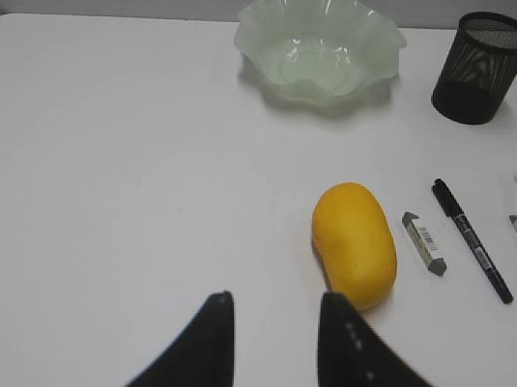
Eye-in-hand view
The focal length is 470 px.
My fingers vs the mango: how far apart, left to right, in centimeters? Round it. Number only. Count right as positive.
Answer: 7
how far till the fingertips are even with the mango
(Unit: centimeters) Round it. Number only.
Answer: 24
